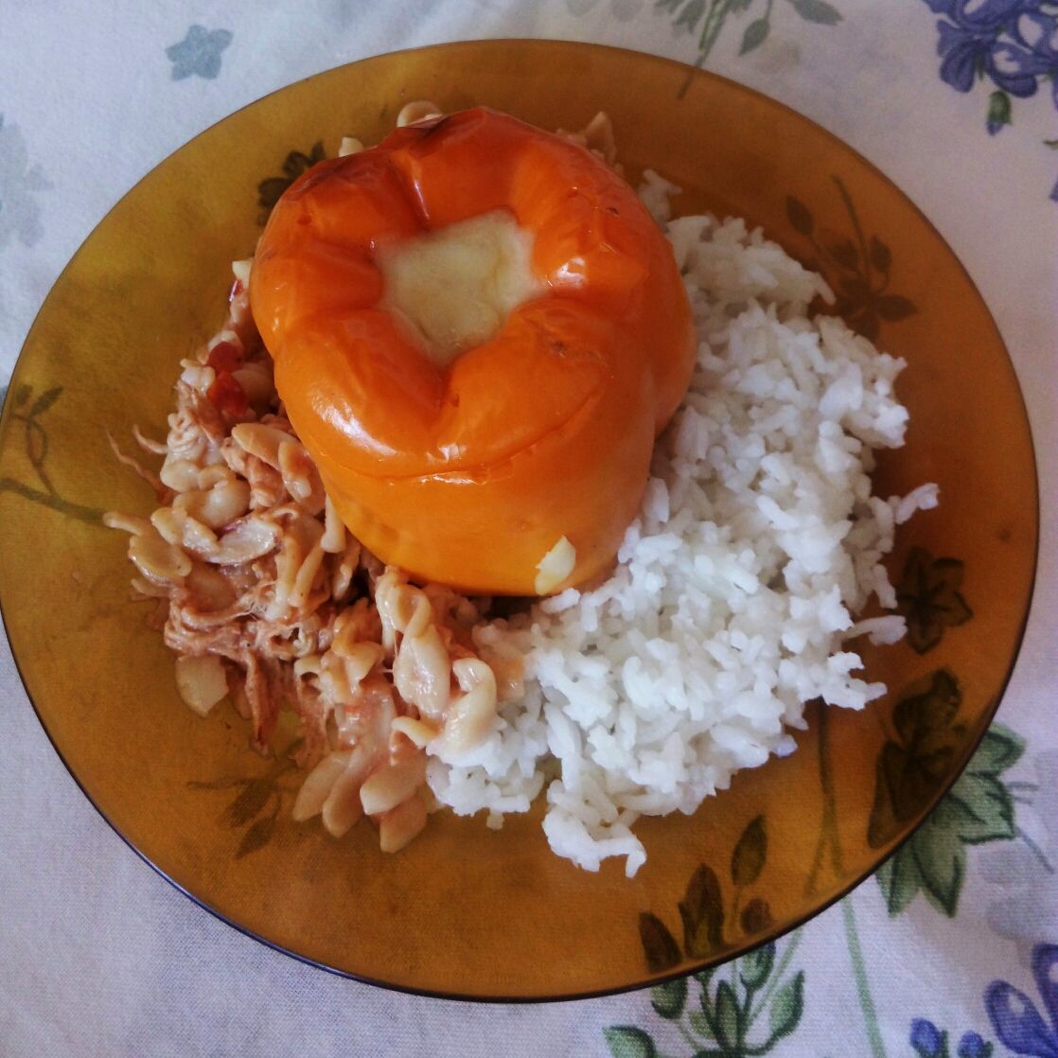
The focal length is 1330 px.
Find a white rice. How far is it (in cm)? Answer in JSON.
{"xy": [709, 571], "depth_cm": 28.4}
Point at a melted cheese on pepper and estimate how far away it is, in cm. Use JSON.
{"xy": [459, 281], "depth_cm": 26.2}
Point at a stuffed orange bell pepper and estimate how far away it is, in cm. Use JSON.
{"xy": [487, 387], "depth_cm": 24.6}
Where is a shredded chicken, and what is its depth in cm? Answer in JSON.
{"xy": [302, 601], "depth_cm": 27.8}
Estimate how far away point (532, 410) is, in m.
0.246
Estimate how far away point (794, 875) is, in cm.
26.3
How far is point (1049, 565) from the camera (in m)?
0.316
